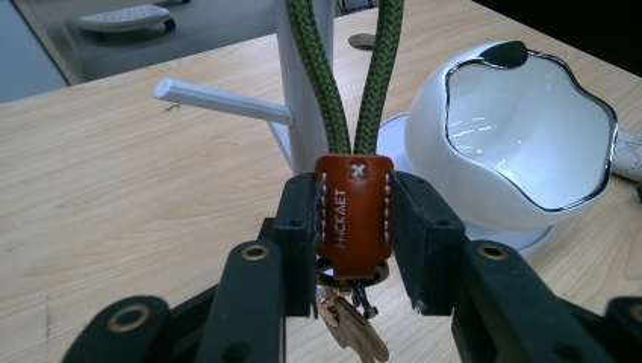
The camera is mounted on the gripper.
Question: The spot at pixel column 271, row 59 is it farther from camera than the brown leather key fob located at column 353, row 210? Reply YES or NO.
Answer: YES

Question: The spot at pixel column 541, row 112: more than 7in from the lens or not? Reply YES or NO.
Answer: YES

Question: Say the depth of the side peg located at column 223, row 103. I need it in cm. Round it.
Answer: 11cm

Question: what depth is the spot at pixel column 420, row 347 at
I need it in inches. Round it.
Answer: 8in

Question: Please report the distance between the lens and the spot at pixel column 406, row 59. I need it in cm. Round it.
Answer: 43cm

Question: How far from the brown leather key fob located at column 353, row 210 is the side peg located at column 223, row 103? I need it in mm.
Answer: 57mm

